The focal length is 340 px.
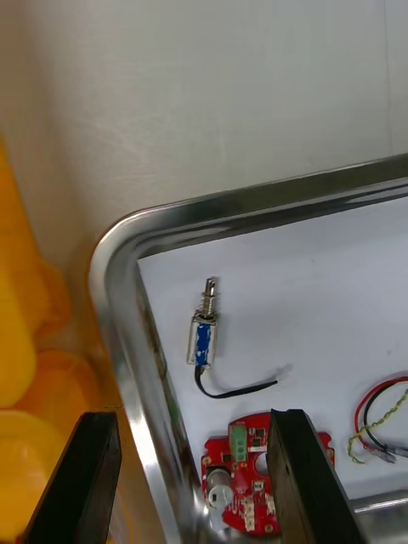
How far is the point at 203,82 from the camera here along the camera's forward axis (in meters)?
0.17

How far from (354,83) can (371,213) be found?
7.1 cm

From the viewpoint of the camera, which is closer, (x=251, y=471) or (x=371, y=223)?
(x=371, y=223)

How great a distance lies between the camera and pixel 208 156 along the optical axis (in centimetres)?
18.3

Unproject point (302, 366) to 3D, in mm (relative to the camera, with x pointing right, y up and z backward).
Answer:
(68, -66, -213)

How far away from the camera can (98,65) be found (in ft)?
0.56

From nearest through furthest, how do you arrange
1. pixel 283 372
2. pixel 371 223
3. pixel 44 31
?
pixel 44 31 → pixel 371 223 → pixel 283 372

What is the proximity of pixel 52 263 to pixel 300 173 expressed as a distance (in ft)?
0.49

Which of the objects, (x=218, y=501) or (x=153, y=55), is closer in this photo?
(x=153, y=55)

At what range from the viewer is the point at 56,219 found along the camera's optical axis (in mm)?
188

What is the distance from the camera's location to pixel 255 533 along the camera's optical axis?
232 mm

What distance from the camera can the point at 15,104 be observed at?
0.570 feet

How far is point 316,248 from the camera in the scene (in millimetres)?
196

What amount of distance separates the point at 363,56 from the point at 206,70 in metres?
0.08

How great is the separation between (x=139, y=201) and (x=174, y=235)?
2.7cm

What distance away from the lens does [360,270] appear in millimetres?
200

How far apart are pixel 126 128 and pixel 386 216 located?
15.5cm

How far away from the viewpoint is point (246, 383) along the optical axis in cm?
21.5

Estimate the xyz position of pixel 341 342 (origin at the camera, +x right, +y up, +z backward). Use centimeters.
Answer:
(9.2, -5.0, -21.0)

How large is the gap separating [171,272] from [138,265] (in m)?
0.02

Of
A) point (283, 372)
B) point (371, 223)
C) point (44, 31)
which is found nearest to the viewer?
point (44, 31)

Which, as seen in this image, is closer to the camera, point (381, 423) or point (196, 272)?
point (196, 272)

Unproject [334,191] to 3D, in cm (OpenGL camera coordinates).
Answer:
(6.6, 3.5, -15.9)
